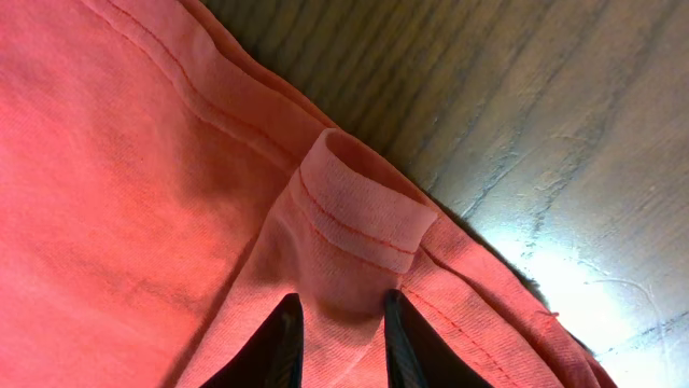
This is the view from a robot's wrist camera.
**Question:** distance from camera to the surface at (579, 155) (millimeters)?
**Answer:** 91

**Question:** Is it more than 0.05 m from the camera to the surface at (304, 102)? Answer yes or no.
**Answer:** yes

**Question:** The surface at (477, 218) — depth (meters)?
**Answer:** 0.100

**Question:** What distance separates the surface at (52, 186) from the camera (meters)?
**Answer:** 0.120

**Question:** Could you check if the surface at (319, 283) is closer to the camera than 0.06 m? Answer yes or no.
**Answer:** no

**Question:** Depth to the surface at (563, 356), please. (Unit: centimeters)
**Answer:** 10.1

